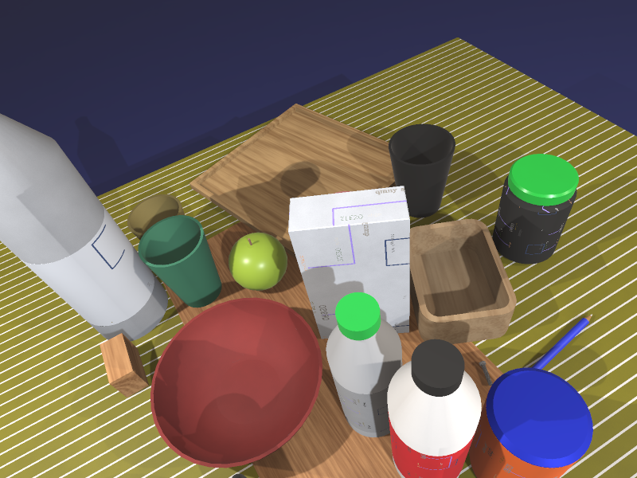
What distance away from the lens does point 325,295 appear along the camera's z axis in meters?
0.431

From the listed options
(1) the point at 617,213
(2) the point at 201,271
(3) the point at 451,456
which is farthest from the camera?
(1) the point at 617,213

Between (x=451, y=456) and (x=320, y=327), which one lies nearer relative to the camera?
(x=451, y=456)

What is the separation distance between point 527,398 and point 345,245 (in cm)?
17.0

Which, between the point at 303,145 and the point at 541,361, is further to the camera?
the point at 303,145

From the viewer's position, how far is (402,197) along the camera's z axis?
1.196 ft

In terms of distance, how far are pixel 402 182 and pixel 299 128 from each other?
0.259 meters

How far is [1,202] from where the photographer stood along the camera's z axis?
0.358 meters

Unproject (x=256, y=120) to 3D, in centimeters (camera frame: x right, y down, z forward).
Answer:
(-25.3, -48.6, 188.2)

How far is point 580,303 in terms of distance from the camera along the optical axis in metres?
0.481

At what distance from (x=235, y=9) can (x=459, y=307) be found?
259.8cm

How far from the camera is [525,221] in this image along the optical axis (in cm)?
46.5

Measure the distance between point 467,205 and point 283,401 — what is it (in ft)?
1.087

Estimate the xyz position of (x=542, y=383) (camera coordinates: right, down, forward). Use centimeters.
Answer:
(15.5, 10.0, 31.6)

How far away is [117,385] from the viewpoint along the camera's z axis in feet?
1.536

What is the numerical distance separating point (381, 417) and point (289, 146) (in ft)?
1.483

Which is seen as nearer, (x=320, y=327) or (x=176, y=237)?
(x=320, y=327)

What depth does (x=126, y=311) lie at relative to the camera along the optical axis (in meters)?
0.498

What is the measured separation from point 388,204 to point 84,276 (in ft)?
0.974

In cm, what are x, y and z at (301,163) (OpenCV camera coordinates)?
(-2.6, -11.2, 68.4)

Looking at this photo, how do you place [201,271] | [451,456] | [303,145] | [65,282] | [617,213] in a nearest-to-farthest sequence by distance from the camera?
[451,456] < [65,282] < [201,271] < [617,213] < [303,145]

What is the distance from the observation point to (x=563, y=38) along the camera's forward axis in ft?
6.324

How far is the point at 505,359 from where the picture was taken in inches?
17.90
